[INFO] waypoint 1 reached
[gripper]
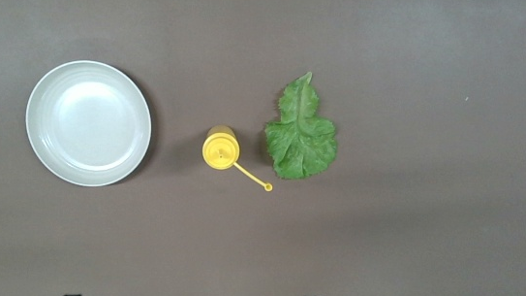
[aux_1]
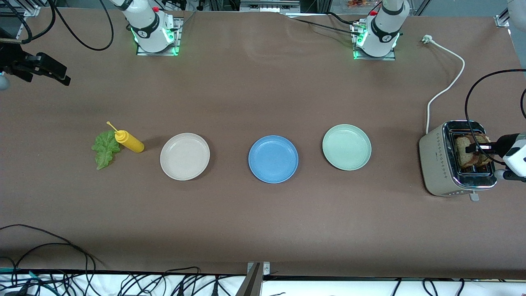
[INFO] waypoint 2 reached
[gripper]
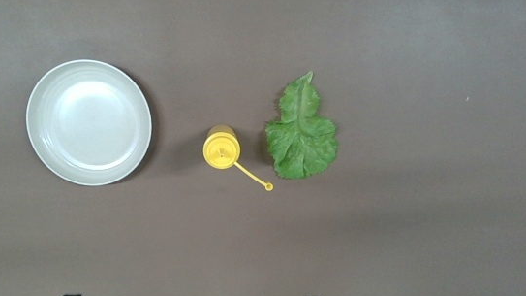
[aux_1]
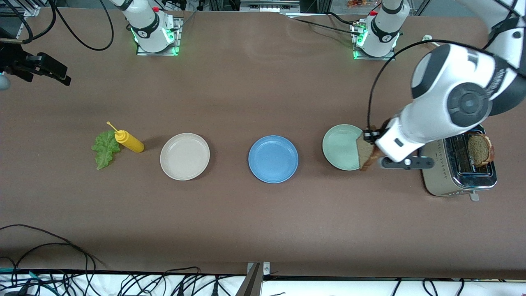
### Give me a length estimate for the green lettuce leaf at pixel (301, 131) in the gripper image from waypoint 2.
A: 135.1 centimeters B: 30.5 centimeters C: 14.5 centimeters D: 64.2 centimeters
C: 14.5 centimeters

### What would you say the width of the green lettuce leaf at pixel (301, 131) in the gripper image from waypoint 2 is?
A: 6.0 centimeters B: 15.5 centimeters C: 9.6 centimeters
C: 9.6 centimeters

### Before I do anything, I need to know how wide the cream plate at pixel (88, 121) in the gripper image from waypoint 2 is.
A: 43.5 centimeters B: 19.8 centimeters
B: 19.8 centimeters

